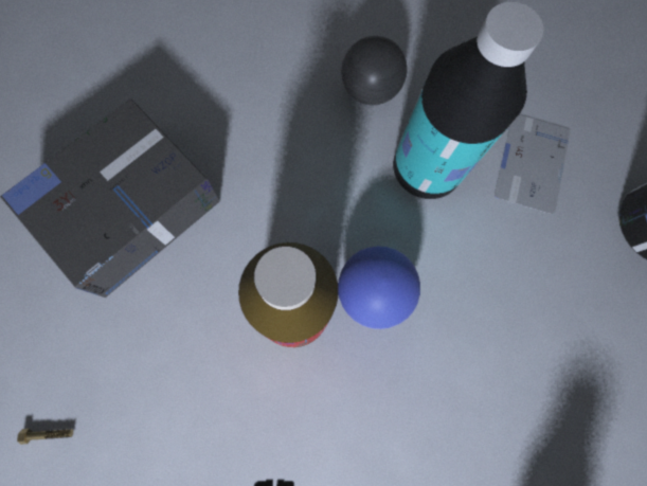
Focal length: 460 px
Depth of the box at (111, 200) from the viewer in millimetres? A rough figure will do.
339 mm
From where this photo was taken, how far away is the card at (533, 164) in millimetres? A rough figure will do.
414 mm
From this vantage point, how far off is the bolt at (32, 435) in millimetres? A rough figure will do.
338 mm
